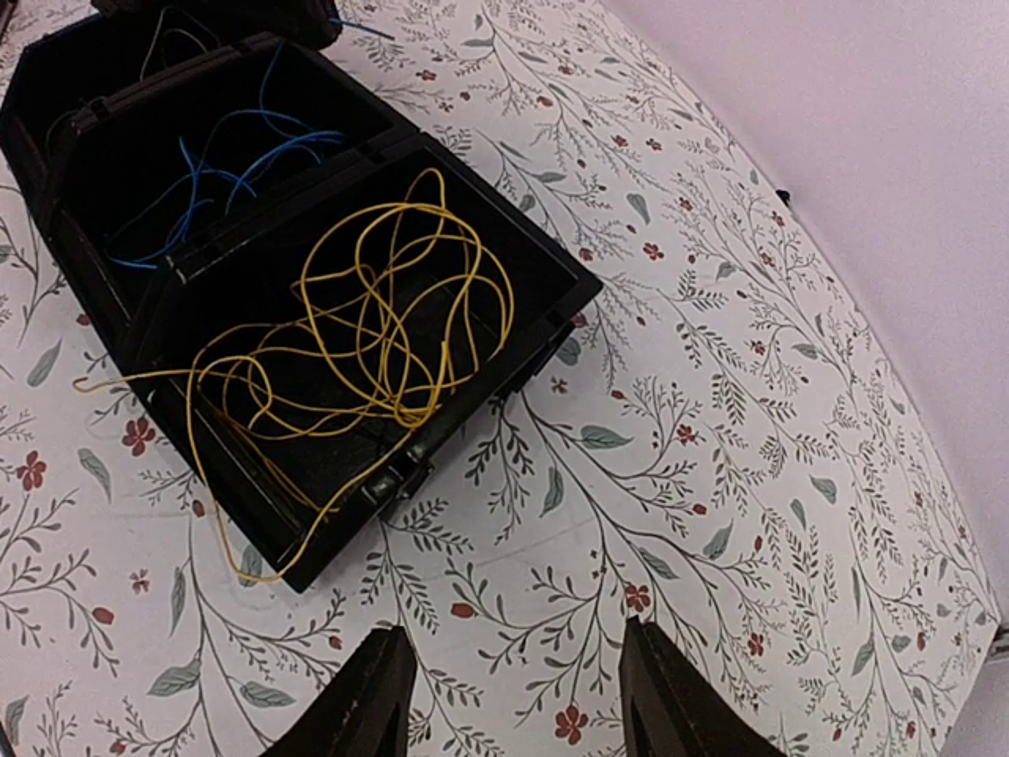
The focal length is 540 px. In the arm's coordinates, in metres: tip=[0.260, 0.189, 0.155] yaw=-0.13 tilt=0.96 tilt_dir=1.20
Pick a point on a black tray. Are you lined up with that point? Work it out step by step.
Black tray: at (229, 283)
Spot straight below the gripper: (407, 637)
Offset right in the picture ≈ -0.091 m
Offset up in the picture ≈ 0.130 m
Picture right, in the arm's axes = (cos(yaw), sin(yaw)) = (cos(-0.13), sin(-0.13)) = (0.992, -0.130)
Picture up, in the arm's axes = (-sin(yaw), cos(yaw)) = (0.130, 0.992)
Move = offset right · picture right + offset up · picture up = -0.091 · (0.992, -0.130) + 0.130 · (0.130, 0.992) = (-0.073, 0.141) m
New position = tip + move = (0.260, 0.189) + (-0.073, 0.141) = (0.187, 0.330) m
Distance to move = √((-0.073)² + 0.141²) = 0.159 m
Lined up (within 0.02 m)? 0.159 ≥ 0.02, so no
